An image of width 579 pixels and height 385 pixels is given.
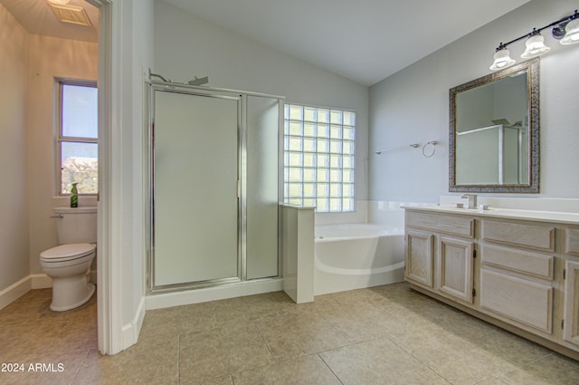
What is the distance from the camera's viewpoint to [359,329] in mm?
1837

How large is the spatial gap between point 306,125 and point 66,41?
281 centimetres

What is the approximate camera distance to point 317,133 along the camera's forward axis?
11.9 feet

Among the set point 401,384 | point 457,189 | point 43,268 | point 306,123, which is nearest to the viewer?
point 401,384

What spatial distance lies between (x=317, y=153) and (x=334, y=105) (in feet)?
2.50

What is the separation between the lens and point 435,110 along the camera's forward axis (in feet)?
9.41

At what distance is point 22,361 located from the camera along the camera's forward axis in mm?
1460

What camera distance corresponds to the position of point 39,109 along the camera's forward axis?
2510 millimetres

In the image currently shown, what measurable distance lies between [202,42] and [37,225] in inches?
104

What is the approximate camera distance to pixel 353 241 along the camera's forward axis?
256 centimetres

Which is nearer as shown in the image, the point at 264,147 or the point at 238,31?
the point at 264,147

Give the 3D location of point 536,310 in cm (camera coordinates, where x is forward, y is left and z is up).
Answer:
(158, -158, -75)

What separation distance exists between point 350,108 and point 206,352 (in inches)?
138

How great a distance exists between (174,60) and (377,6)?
2.21m

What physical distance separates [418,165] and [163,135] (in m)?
2.86

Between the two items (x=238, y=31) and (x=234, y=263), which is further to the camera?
(x=238, y=31)

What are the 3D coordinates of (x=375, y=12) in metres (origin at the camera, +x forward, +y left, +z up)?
(2.42, -0.84, 1.76)

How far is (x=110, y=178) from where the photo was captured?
150 centimetres

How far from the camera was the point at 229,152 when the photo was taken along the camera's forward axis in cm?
239

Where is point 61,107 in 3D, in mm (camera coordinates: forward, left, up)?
(2639, 2427, 907)

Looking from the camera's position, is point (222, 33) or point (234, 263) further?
point (222, 33)

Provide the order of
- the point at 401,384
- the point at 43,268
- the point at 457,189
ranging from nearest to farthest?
the point at 401,384, the point at 43,268, the point at 457,189

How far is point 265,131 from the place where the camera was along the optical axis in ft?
8.27
